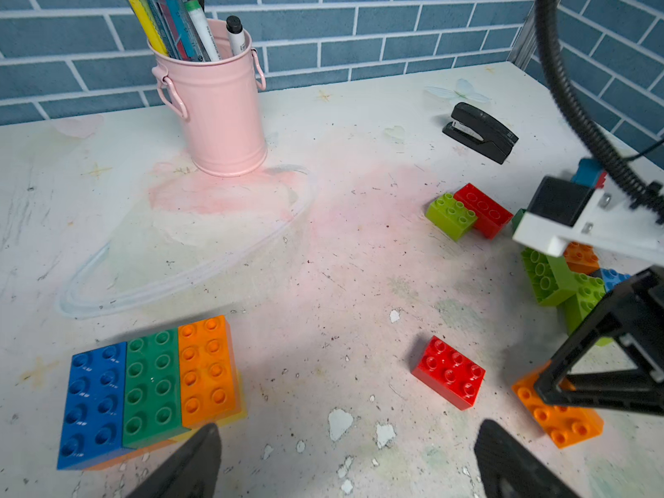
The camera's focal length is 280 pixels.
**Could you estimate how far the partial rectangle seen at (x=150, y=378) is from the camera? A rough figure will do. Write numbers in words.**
one hundred eighty-seven millimetres

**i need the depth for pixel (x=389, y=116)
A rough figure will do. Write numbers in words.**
four hundred fifty-two millimetres

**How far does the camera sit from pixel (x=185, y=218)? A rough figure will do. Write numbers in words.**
three hundred thirteen millimetres

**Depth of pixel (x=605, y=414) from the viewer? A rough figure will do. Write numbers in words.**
two hundred sixteen millimetres

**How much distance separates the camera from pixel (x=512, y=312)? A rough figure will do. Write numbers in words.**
two hundred sixty-six millimetres

